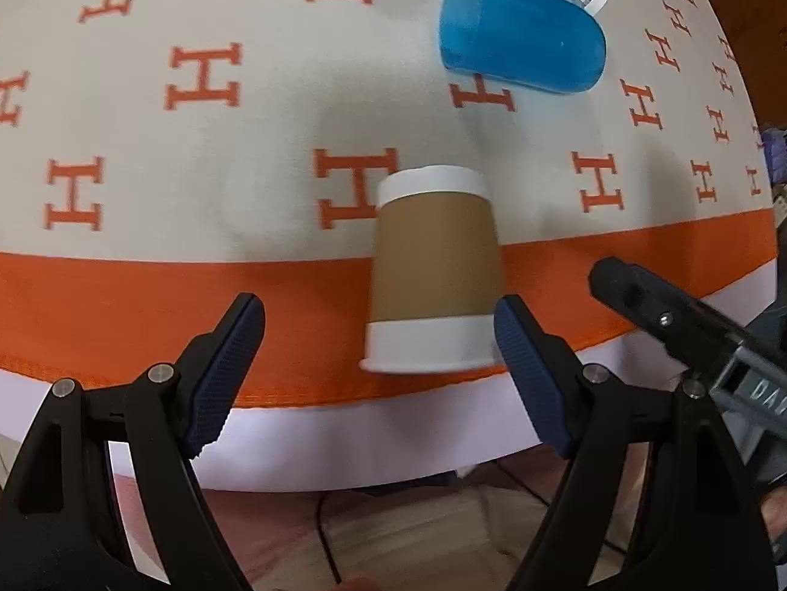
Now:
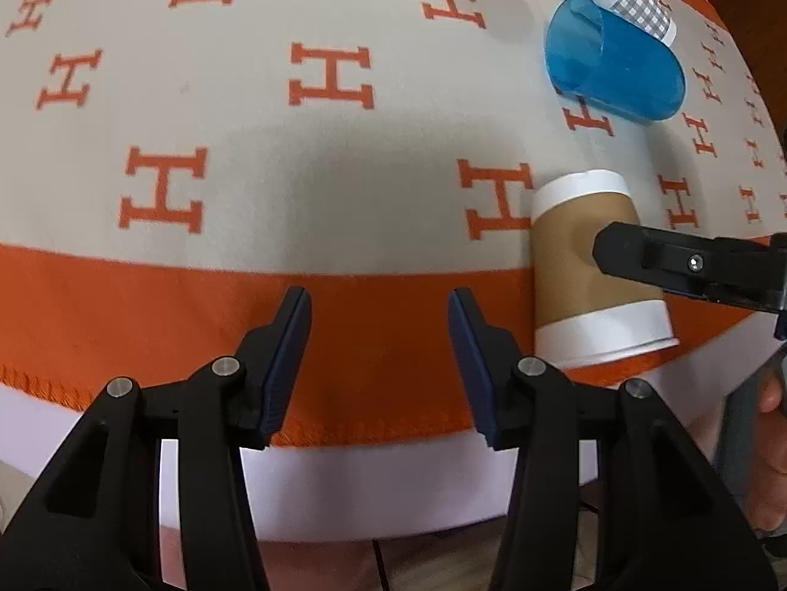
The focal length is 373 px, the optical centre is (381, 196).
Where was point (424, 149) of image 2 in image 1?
[282, 141]
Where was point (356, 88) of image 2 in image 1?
[224, 87]
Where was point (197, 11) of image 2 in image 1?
[100, 24]
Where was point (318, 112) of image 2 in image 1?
[188, 114]
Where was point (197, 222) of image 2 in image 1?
[97, 221]
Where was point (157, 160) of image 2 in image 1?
[68, 170]
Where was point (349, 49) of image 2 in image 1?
[222, 47]
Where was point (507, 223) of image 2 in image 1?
[363, 211]
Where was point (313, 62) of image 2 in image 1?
[188, 64]
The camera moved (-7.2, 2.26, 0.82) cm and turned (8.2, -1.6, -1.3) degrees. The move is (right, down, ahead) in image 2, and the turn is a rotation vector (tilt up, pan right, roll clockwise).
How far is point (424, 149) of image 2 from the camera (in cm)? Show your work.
In image 1: (282, 141)
Lens distortion: small
Without the rotation = (282, 141) rotated by (-8.2, 1.6, 1.3) degrees = (295, 193)
Parallax in x = 295 − 424 = -129 px
Pixels from centre = 295 − 381 = -86 px
Depth = (focal length × move right − pixels from centre × move ahead) / parallax = (373 × (-7.2) − (-86) × 0.82) / (-129) = (-2685.6 − (-70.52)) / (-129) = -2615.08 / (-129) = 20.3 cm
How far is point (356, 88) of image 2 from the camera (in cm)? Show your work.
In image 1: (224, 87)
Lens distortion: too large to triangulate
Estimated depth ≈ 20.1 cm
